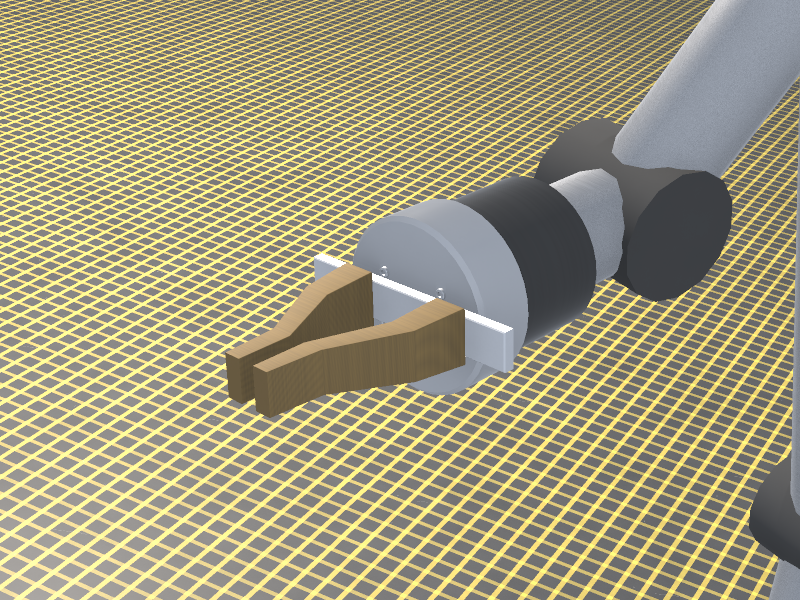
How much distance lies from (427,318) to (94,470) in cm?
54.4

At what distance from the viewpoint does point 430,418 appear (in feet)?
4.102

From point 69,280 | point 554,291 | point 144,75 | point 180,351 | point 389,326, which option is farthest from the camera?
point 144,75

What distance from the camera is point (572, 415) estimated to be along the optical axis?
1.280 metres

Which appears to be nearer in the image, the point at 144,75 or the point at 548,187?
the point at 548,187

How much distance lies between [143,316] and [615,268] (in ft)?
2.226

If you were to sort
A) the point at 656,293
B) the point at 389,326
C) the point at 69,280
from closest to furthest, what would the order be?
the point at 389,326 → the point at 656,293 → the point at 69,280

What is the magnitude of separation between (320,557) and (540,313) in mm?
425

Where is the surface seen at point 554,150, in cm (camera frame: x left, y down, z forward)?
(-7.7, -7.4, 78.6)

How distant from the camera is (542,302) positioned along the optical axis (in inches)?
27.27

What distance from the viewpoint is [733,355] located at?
141.0 centimetres

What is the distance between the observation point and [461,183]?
1704 millimetres

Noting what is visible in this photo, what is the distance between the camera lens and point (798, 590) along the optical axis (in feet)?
3.066

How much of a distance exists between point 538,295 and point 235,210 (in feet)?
2.998

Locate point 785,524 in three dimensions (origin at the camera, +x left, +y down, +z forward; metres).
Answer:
(-0.225, 0.131, 0.924)

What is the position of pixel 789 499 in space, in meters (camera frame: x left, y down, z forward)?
(-0.227, 0.116, 0.924)

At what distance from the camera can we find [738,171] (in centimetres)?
183.6

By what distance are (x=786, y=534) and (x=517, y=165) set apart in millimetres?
901

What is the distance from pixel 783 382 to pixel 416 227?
78.2 centimetres

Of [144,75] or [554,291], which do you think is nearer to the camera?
[554,291]

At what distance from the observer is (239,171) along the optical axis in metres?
1.663

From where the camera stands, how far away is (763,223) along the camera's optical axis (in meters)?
1.700

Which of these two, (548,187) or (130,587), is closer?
(548,187)
